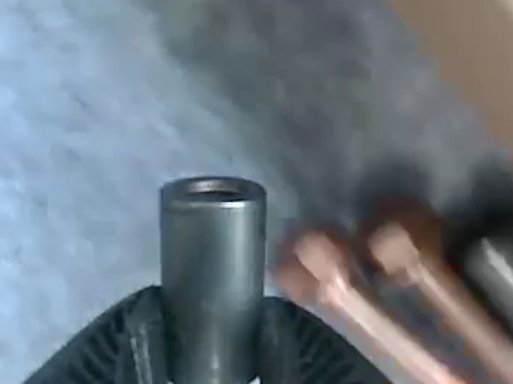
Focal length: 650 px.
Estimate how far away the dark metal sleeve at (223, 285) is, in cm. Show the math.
Real size ≈ 1.7 cm
Edge pixels: (162, 285), (262, 285)
Size in the image = 262 - 162 = 100 px
Depth = focal length × real size / size in the image = 650 × 1.7 / 100 = 11.1 cm
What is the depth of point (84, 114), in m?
0.14
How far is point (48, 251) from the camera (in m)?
0.15
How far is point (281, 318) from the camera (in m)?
0.12
